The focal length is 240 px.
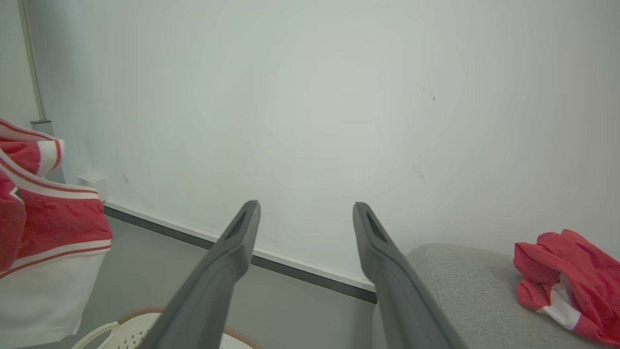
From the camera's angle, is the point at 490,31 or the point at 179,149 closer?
the point at 490,31

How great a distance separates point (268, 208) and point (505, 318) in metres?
0.572

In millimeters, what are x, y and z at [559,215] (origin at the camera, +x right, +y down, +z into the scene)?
(573, 51, 511)

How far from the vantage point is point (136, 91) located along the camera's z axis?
0.671 meters

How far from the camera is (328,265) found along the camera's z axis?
0.731m

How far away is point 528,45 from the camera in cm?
42.0

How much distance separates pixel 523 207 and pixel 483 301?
0.344 metres

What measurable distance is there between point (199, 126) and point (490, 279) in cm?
74.1

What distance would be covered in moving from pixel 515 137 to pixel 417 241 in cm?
32.1

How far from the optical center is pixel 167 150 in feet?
2.364

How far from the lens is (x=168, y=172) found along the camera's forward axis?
751 millimetres

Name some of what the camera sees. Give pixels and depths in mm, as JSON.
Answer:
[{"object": "white wall", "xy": [310, 97], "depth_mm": 560}, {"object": "sofa", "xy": [464, 286], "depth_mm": 354}]

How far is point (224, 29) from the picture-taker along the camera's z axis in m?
0.550

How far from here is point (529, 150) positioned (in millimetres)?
483

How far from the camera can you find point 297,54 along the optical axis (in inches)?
20.95

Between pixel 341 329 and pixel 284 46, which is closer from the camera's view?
pixel 284 46

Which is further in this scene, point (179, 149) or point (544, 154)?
point (179, 149)

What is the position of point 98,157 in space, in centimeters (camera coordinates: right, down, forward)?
(-73.7, -12.7, 80.6)
